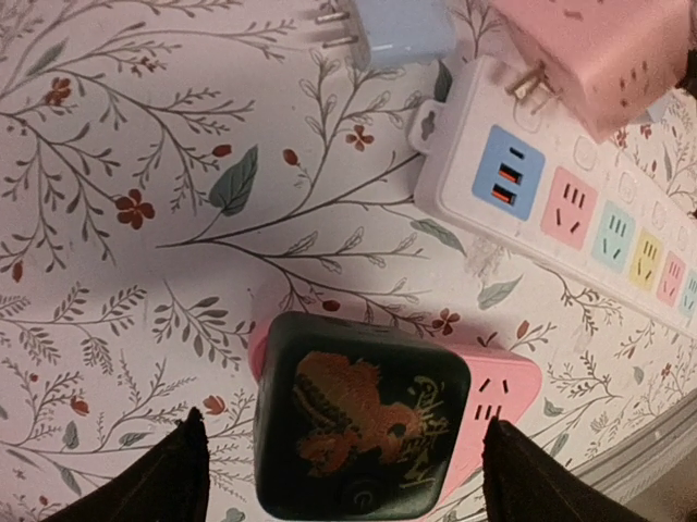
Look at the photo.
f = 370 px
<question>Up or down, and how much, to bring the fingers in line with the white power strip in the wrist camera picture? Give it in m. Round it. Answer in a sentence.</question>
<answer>To line the gripper up with the white power strip in its own frame, it must move 0.06 metres up.</answer>
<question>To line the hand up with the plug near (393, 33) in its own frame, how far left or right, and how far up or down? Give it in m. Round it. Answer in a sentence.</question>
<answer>In the gripper's frame, pointing the fingers straight at the plug near (393, 33) calls for a shift of 0.02 metres right and 0.11 metres up.</answer>
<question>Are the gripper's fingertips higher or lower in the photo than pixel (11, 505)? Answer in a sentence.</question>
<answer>The gripper's fingertips are higher in the photo.</answer>
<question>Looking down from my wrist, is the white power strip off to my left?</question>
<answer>nope</answer>
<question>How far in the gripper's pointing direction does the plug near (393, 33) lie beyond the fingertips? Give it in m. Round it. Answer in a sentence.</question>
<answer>Projected onto the approach axis, the distance from the fingertips to the plug near (393, 33) comes to 0.10 metres.</answer>
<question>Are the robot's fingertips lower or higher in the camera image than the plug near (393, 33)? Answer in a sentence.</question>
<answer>The robot's fingertips are lower in the camera image.</answer>
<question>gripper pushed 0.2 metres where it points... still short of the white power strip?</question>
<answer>nope</answer>
